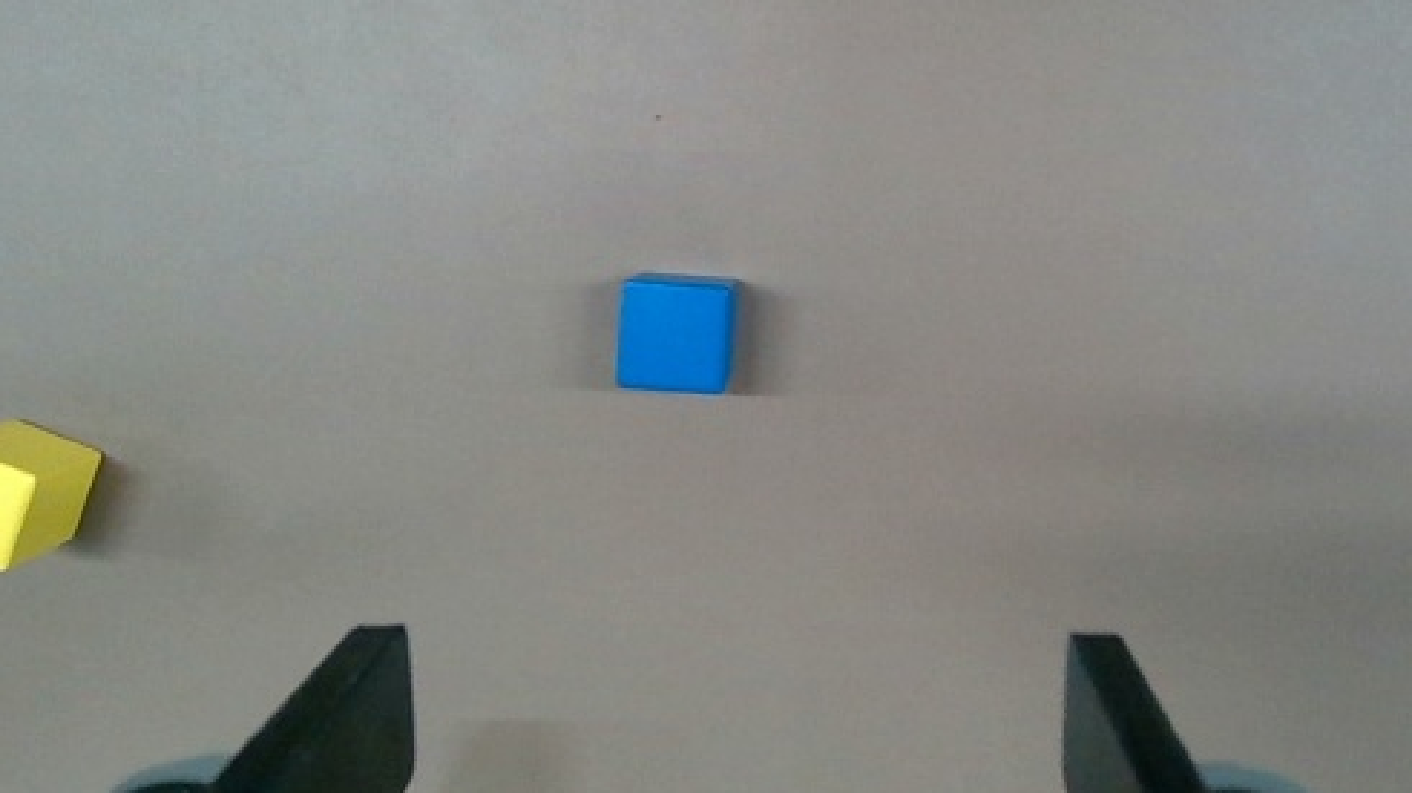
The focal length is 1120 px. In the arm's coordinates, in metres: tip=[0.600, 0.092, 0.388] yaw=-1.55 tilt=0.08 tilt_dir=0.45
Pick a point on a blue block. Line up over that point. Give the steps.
Blue block: at (674, 334)
Going straight down, the gripper lands at: (823, 346)
Gap right in the image ≈ -0.066 m
Gap up in the image ≈ 0.011 m
Image right, in the arm's axes = (cos(yaw), sin(yaw)) = (cos(-1.55), sin(-1.55)) = (0.021, -1.000)
Image up, in the arm's axes = (-sin(yaw), cos(yaw)) = (1.000, 0.021)
Move = gap right × image right + gap up × image up = -0.066 × (0.021, -1.000) + 0.011 × (1.000, 0.021) = (0.010, 0.066) m
New position = tip + move = (0.600, 0.092) + (0.010, 0.066) = (0.610, 0.158) m
Length of the move = √(0.010² + 0.066²) = 0.067 m
Lined up already (within 0.02 m)? 0.067 ≥ 0.02, so no
